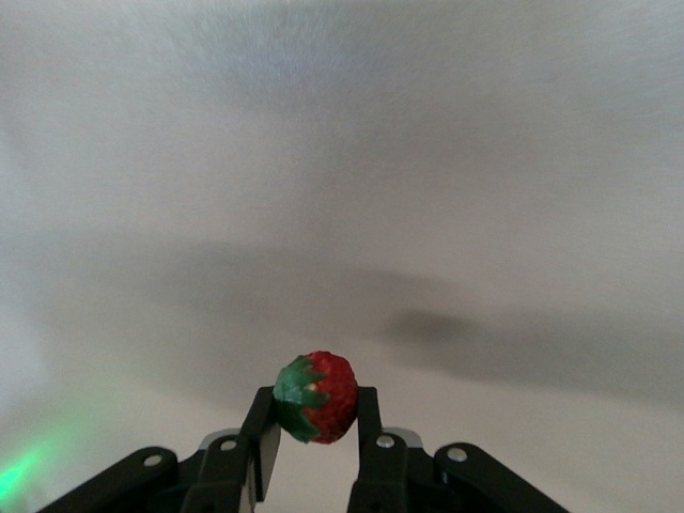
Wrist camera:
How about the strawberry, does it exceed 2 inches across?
No.

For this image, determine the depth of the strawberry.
6 inches.

